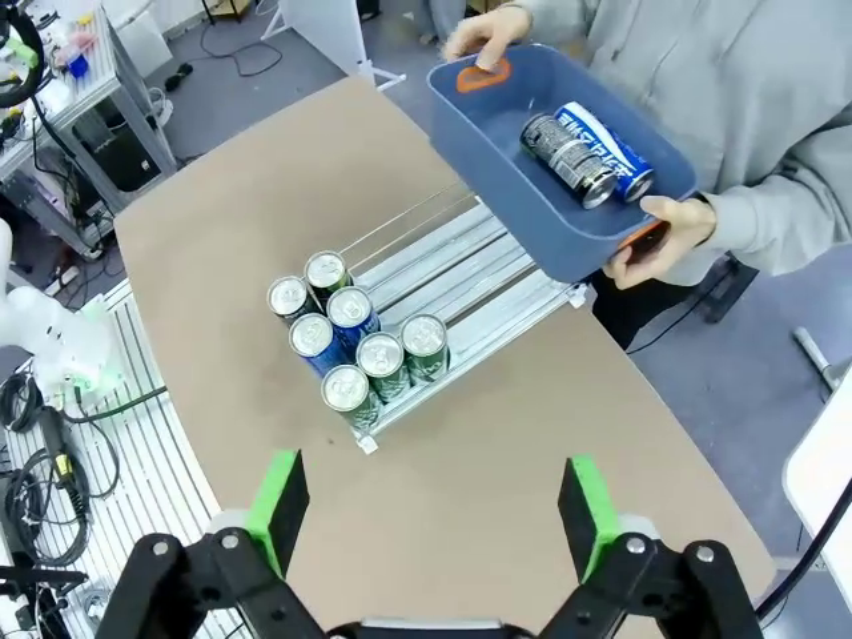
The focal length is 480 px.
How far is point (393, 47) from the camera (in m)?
2.17
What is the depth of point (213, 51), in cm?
231.8
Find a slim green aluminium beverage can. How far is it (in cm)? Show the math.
Location: (424, 332)
Edge pixels: (405, 351), (447, 345)
Size in pixels = √((447 - 405)² + (351 - 345)²) = 42 px
Actual size ≈ 4.7 cm
Distance = focal length · actual size / size in pixels = 480 · 4.7 / 42 = 53.7 cm
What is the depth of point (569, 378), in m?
0.64
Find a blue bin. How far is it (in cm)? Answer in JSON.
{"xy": [483, 109], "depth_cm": 53.9}
